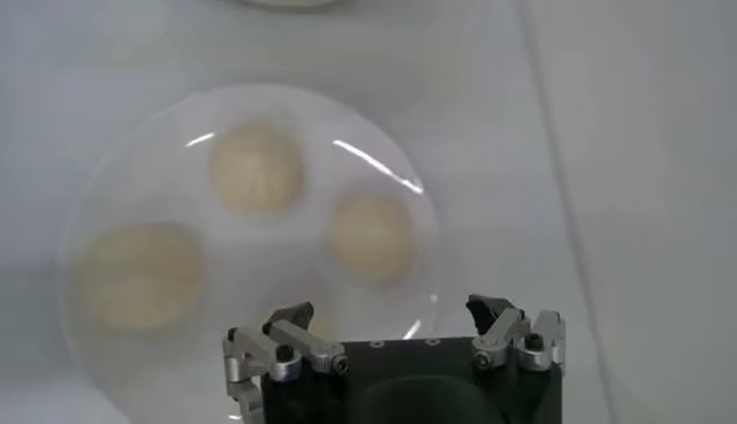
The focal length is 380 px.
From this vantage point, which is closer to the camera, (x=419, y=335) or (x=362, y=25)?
(x=419, y=335)

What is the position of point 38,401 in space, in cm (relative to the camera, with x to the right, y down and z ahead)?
(-23.9, 13.1, 27.0)

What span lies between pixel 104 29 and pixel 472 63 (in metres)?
0.398

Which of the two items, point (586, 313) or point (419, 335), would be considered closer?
point (419, 335)

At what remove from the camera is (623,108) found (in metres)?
0.463

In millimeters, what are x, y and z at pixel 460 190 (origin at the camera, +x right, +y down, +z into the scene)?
(102, -33, 439)

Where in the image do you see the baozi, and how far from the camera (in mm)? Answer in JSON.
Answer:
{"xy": [371, 235], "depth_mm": 377}

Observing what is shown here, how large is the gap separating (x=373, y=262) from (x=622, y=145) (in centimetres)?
34.1

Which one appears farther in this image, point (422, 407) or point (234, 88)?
point (234, 88)

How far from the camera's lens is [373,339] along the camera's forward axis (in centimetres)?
36.0

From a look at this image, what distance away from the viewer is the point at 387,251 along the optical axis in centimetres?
38.0

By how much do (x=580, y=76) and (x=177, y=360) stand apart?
1.810 ft

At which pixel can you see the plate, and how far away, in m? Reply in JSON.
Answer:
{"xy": [128, 163], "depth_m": 0.310}

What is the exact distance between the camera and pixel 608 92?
0.473 m

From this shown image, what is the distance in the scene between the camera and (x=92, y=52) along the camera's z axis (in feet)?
1.074

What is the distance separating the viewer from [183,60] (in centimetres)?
35.5

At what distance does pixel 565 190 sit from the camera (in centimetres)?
48.7

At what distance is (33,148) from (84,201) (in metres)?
0.058

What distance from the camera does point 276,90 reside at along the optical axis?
0.365m
